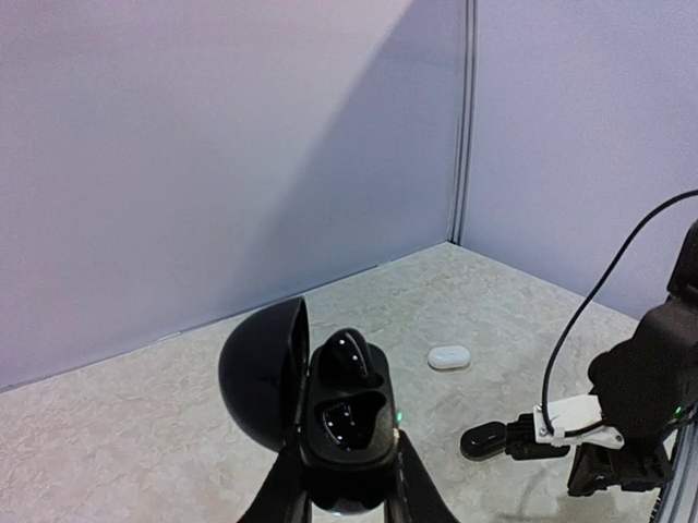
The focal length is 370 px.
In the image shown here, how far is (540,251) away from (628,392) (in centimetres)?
78.1

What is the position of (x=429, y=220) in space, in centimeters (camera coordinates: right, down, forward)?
(22.2, -9.6, 97.1)

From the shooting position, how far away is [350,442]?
0.07m

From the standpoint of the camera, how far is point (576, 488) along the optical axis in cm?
24.8

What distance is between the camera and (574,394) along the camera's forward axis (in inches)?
18.08

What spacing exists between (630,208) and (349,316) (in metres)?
0.65

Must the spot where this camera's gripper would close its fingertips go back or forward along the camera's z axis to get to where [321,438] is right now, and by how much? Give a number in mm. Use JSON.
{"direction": "back", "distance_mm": 28}

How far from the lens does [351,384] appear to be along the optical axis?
3.13 inches

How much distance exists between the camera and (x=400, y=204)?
88.2cm

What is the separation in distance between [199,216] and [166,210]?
5.8cm

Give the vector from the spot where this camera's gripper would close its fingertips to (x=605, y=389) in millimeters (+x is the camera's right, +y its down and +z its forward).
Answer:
(153, 26, 80)

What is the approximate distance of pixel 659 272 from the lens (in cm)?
60.8

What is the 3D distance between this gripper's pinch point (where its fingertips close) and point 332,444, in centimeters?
3.2

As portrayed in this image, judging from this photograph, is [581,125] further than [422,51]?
No

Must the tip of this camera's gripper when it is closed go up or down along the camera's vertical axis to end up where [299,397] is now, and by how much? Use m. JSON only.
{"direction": "up", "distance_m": 0.023}

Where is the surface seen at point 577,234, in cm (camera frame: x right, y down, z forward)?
(54.9, -5.2, 76.4)

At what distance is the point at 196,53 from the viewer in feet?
1.59

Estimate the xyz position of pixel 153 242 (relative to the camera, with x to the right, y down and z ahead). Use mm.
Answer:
(-310, -23, 544)

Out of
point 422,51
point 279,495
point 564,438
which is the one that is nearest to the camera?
point 279,495

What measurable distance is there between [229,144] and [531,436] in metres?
0.57

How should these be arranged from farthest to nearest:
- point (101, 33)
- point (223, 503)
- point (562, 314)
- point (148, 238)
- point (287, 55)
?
point (562, 314) → point (287, 55) → point (148, 238) → point (101, 33) → point (223, 503)

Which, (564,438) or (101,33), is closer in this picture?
(564,438)

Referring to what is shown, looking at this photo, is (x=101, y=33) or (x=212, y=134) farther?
(x=212, y=134)

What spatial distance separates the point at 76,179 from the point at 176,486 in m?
0.43

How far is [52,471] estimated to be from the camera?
308mm

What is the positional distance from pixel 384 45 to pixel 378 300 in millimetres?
533

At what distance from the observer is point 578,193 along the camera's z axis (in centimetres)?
73.8
